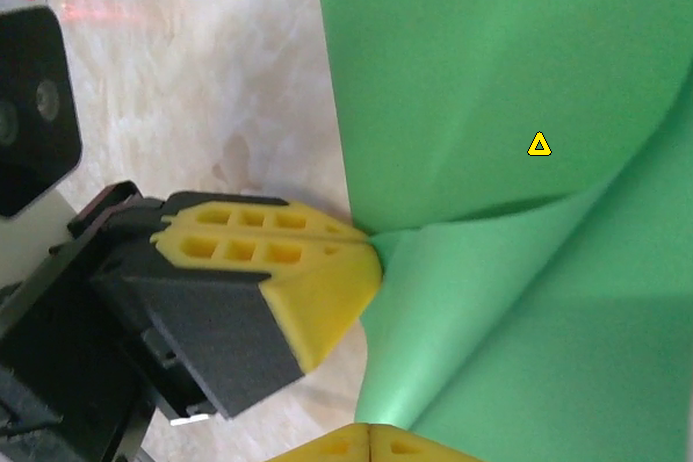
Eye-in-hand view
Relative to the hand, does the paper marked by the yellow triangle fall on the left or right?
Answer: right
